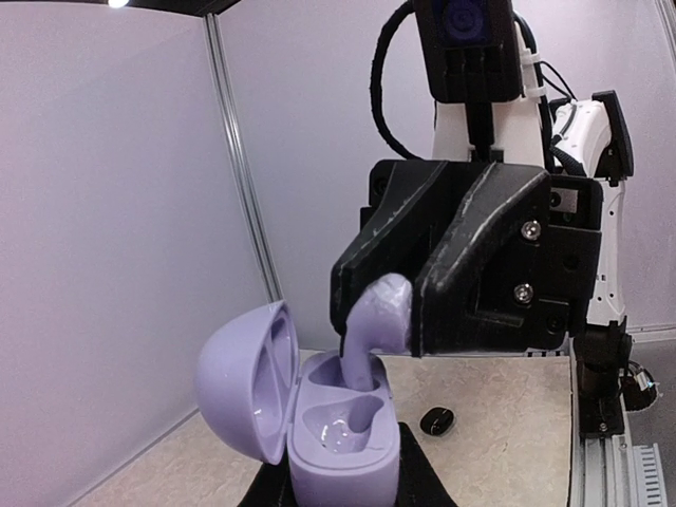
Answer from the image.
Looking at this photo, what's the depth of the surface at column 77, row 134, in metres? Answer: Its depth is about 0.565 metres.
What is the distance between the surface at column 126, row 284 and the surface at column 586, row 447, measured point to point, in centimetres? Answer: 83.1 centimetres or so.
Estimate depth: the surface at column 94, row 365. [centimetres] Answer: 56.9 centimetres from the camera.
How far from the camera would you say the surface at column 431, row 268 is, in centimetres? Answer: Close to 7.6 centimetres.
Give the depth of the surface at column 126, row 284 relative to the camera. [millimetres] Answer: Approximately 653 millimetres.
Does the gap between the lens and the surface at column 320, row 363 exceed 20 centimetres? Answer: Nope
